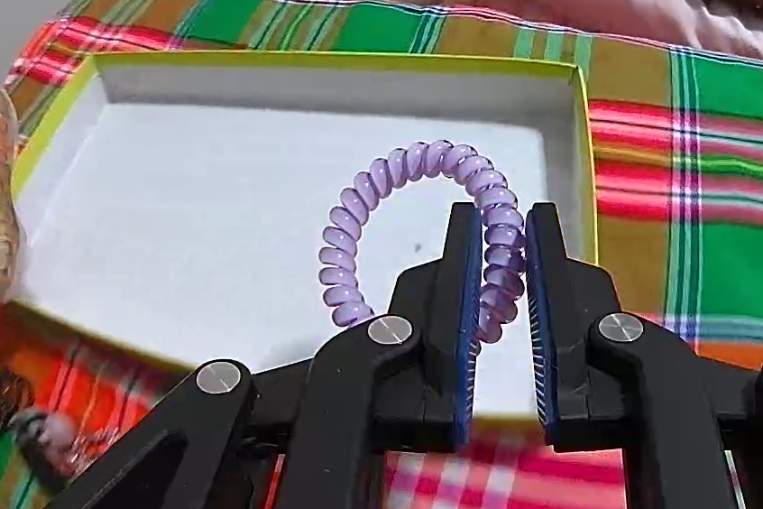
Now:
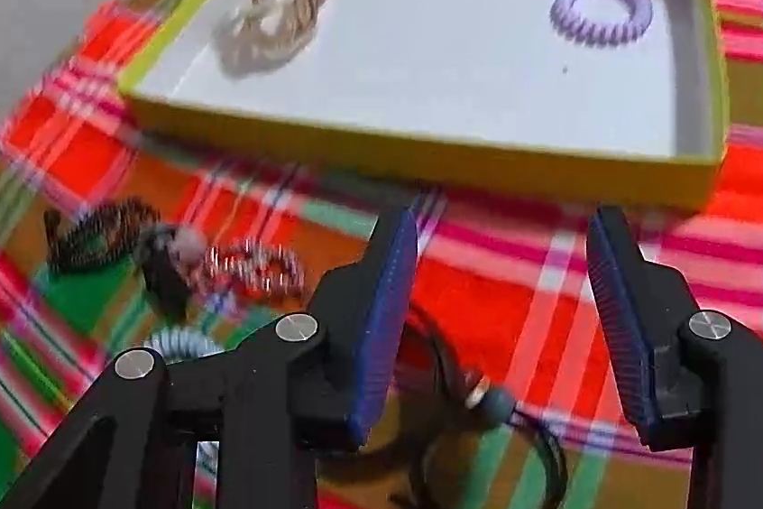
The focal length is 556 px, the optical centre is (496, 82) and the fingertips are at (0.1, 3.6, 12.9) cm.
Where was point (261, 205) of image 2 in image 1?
[117, 390]
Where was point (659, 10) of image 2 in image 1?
[536, 150]
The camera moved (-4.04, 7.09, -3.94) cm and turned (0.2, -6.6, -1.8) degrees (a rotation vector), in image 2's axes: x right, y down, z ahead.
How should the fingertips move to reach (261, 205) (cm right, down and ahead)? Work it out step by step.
Same point in image 1: (117, 390)
Lens distortion: too large to triangulate
Estimated depth ≈ 21.9 cm
Right of the camera ≈ -10.1 cm
Down from the camera ≈ 5.3 cm
From the fingertips = (right, down, depth) - fingertips = (-10.1, 5.3, 21.9) - (0.1, 3.6, 12.9) = (-10.2, 1.7, 9.0) cm
If I closed now, would that point be between the fingertips? no
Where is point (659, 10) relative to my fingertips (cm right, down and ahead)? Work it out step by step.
Same point in image 1: (536, 150)
Lens distortion: small
With the camera's turn undone = (536, 150) rotated by (-0.2, 6.6, 1.8) degrees = (599, 155)
Parallax in y = 155 - 10 = 145 px
Pixels from centre = 155 - 82 = 73 px
Depth = (focal length × move down - pixels from centre × move ahead) / parallax = (556 × 7.09 - 73 × (-3.94)) / 145 = (3942.04 - (-287.62)) / 145 = 4229.66 / 145 = 29.2 cm
Right of the camera ≈ 8.9 cm
Down from the camera ≈ -3.9 cm
From the fingertips = (right, down, depth) - fingertips = (8.9, -3.9, 29.2) - (0.1, 3.6, 12.9) = (8.8, -7.5, 16.3) cm
If I closed now, would that point be between the fingertips? no
